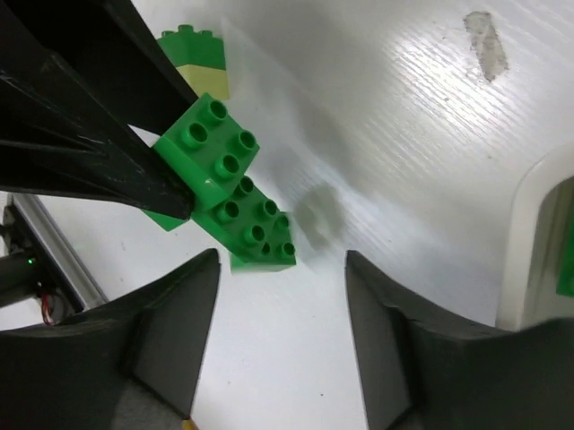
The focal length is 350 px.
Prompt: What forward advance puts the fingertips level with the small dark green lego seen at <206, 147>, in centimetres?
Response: 1.9 cm

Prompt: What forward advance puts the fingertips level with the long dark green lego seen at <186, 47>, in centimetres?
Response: 12.4 cm

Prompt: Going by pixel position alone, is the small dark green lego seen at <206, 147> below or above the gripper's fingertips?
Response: above

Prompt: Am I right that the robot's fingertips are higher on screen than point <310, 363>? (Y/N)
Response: Y

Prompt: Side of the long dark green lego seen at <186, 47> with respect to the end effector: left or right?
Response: left

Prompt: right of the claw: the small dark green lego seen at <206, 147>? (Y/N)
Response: N

